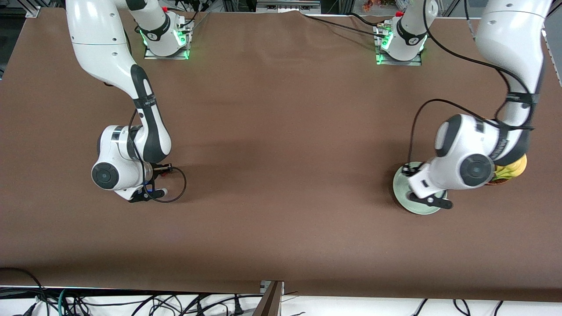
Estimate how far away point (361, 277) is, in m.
0.97
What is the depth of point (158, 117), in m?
0.76
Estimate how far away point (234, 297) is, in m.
0.95
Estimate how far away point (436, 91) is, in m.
1.20
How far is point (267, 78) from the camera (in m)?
1.22
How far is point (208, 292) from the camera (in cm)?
95.7
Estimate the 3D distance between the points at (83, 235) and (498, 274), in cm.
145.1
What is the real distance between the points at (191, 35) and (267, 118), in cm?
54.2
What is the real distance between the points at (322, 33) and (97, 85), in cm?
99.7
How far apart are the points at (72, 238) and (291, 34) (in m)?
1.18
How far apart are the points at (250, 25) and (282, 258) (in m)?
1.01
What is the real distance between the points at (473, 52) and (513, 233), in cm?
78.0
